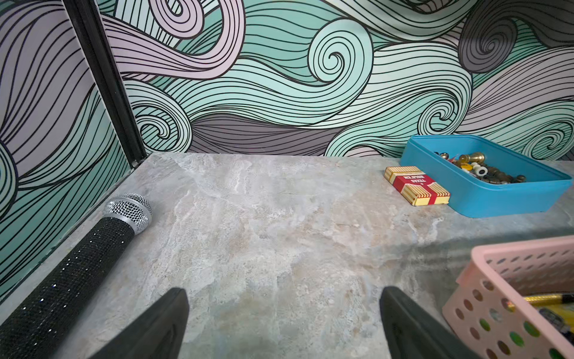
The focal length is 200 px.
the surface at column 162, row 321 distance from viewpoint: 76 millimeters
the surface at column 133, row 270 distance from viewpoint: 226 millimeters
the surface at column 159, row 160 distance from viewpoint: 422 millimeters
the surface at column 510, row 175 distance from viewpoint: 415 millimeters
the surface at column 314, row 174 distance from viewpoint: 413 millimeters
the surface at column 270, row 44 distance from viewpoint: 401 millimeters
